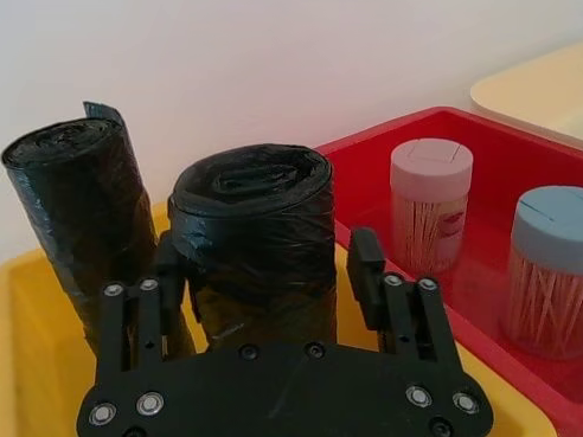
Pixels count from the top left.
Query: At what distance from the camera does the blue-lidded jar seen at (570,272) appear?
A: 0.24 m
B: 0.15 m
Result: A
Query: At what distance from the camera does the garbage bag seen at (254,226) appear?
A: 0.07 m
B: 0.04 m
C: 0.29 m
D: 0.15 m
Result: D
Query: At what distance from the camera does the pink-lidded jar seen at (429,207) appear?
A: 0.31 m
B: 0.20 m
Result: A
